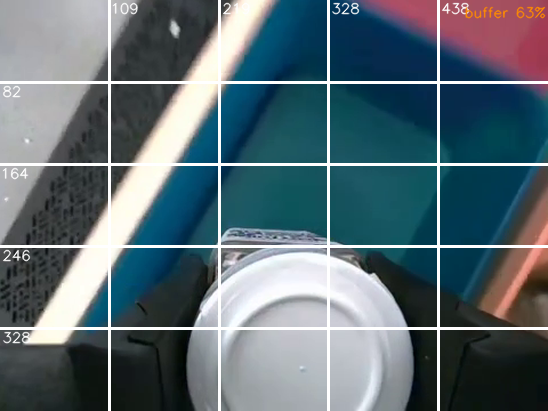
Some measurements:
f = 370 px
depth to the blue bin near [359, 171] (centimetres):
21.5
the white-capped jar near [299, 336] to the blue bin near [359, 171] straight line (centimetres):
15.4
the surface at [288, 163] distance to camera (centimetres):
21.5
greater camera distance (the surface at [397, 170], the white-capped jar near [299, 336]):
surface at [397, 170]
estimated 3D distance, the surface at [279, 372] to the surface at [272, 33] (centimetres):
14.5
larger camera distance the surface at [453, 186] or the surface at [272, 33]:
surface at [453, 186]
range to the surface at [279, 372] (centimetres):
7.3
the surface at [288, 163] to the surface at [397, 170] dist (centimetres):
6.2
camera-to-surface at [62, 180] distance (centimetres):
47.9
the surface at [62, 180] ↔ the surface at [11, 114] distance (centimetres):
83.7
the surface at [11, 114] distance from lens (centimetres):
108.2
